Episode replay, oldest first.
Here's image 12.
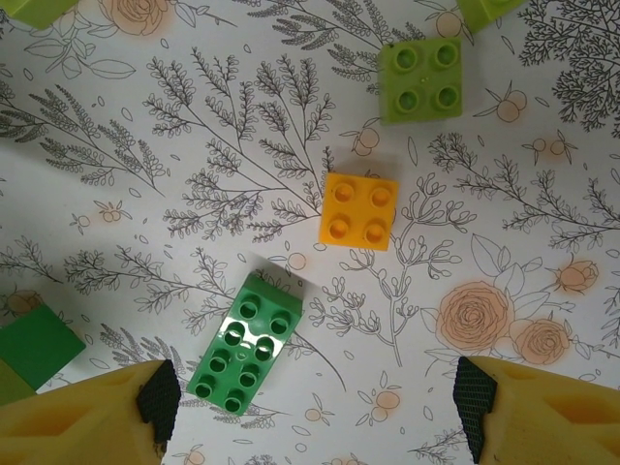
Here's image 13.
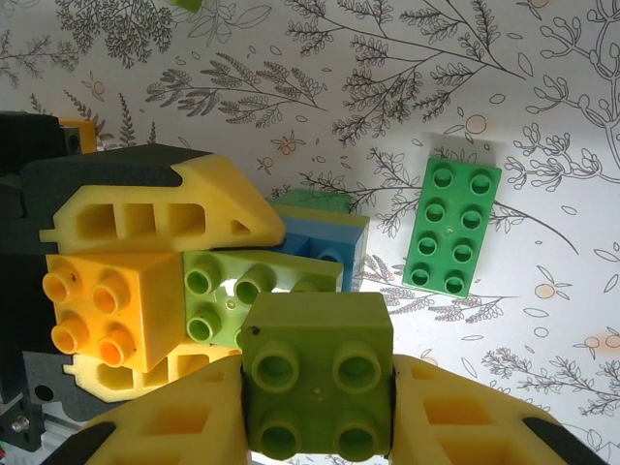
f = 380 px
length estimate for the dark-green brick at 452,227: 6.2 cm
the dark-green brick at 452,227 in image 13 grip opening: 3.1 cm
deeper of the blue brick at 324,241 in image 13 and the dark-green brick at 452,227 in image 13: the dark-green brick
